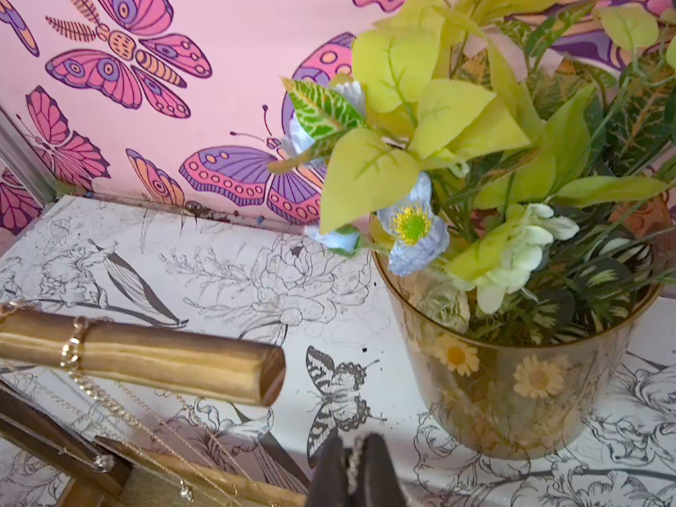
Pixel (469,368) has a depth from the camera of 25.3 centimetres.
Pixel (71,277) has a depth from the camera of 57.2 centimetres.
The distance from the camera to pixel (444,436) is 35.9 centimetres.
